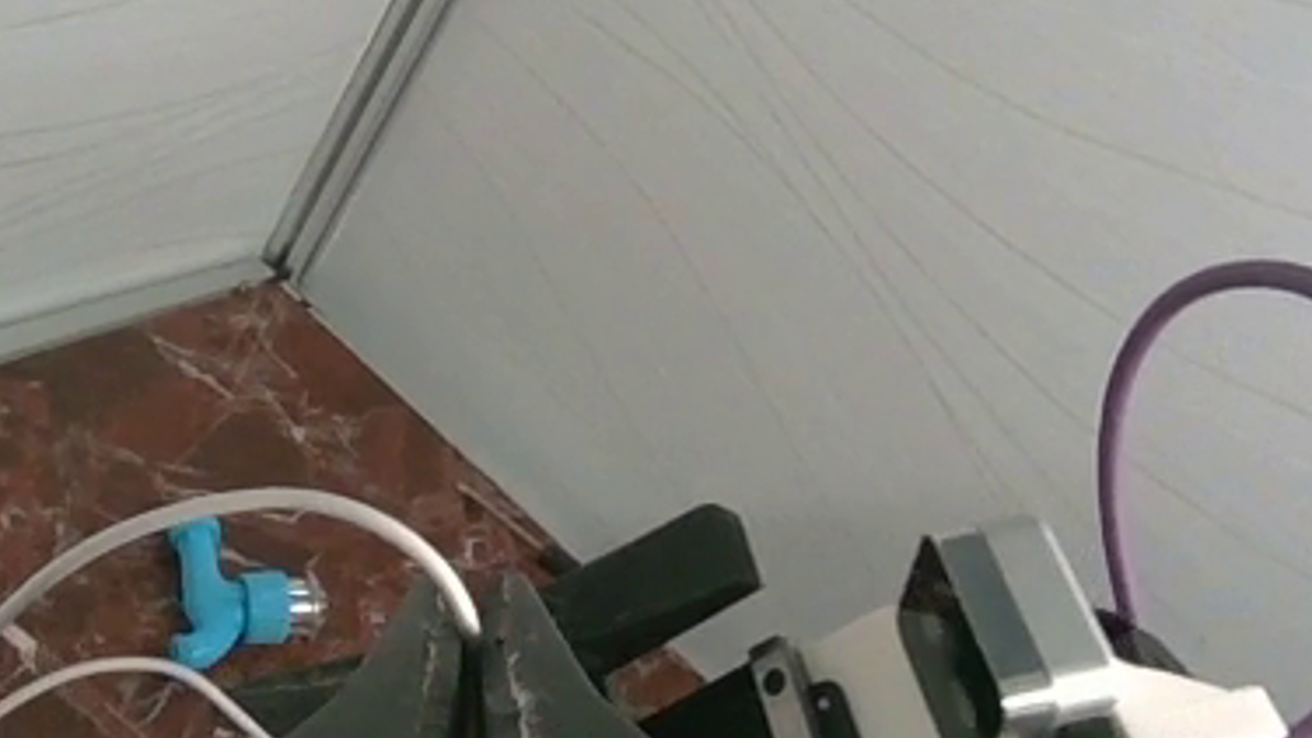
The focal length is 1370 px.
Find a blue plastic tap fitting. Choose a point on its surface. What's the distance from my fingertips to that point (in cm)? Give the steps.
Where the fingertips would meet: at (418, 589), depth ≈ 15.0 cm
Blue plastic tap fitting: at (250, 610), depth ≈ 69.8 cm
Ahead = object depth - fingertip depth = 69.8 - 15.0 = 54.8 cm
Right of the fingertips ≈ -10.9 cm
Down from the fingertips ≈ 7.7 cm
Straight-line distance = √(ahead² + right² + down²) = √(54.8² + (-10.9)² + 7.7²) = 56.4 cm
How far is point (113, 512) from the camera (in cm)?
74.1
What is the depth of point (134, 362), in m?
0.84
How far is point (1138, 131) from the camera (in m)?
0.73
